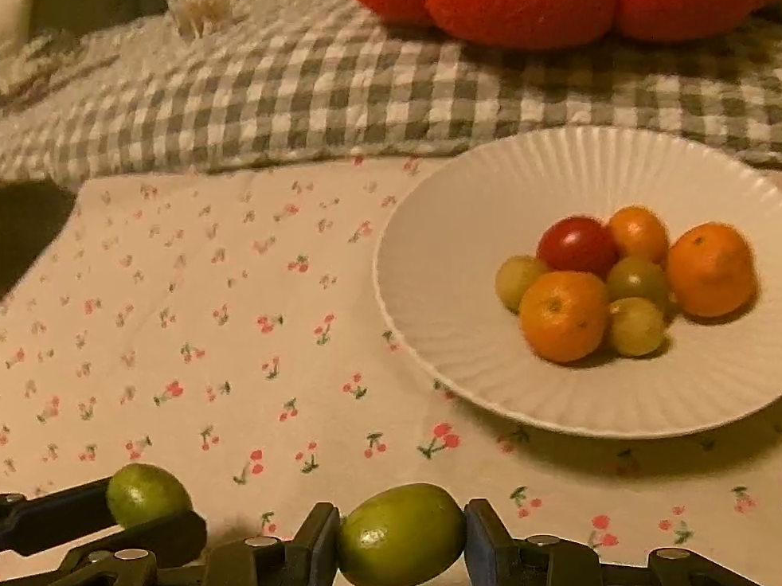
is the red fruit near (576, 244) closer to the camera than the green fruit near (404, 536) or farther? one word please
farther

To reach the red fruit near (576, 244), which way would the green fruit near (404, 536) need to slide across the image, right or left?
right

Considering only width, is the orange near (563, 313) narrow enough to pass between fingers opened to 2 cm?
no

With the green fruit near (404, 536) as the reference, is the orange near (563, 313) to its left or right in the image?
right

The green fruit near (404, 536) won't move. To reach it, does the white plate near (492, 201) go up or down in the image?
down

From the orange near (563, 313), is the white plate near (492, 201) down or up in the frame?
up

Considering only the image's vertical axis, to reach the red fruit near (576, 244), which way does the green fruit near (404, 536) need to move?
up

